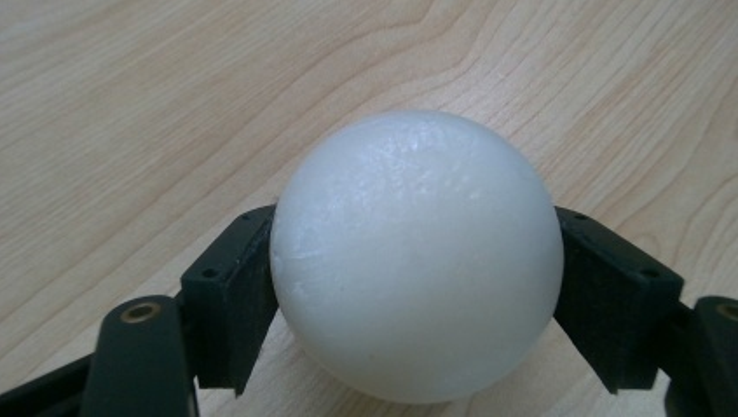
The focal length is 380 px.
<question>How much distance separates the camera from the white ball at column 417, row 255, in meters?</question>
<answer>0.070 meters</answer>
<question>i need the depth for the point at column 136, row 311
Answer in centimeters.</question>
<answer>6.5 centimeters</answer>
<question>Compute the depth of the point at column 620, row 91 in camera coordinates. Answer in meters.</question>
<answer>0.144 meters</answer>
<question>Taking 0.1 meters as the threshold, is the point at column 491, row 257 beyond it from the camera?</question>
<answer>no</answer>
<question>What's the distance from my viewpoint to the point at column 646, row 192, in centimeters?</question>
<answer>13.4 centimeters</answer>
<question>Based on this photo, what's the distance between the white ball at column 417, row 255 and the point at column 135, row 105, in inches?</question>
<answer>5.3 inches</answer>
